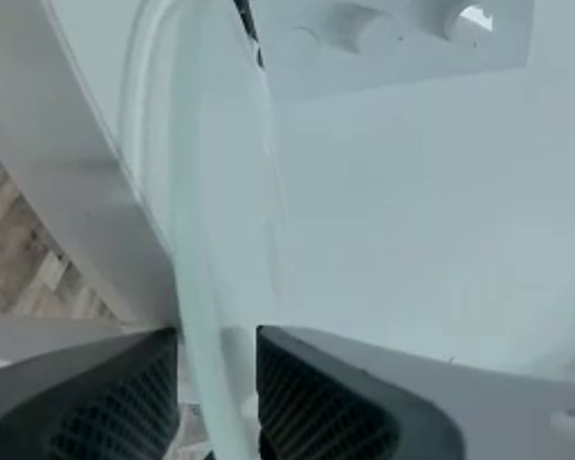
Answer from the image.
Which is the more distant of pixel (1, 207) and pixel (68, 301)?

pixel (68, 301)

what is distance between pixel (39, 279) and pixel (470, 23)
Measure in centimeters.

117 cm

please estimate depth for pixel (39, 279)
Measure in centimeters.

89 cm

From the camera, how far is pixel (421, 1) (centimeters)?

22 cm

Pixel (342, 364) — depth (centimeters)?

9 cm

